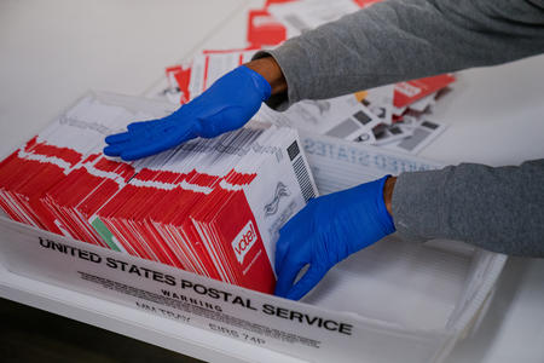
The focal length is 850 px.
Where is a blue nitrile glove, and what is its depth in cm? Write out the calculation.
Position in the image: (196, 116)
Opposite edges: (105, 154), (268, 84)
Size in the image = √((268 − 105)² + (154 − 84)²) = 177 px
Actual size ≈ 20.0 cm
Distance from the camera = focal length × actual size / size in the image = 850 × 20.0 / 177 = 96.0 cm
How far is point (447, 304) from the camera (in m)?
0.918
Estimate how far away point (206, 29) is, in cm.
135.4
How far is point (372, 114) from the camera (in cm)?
113.1
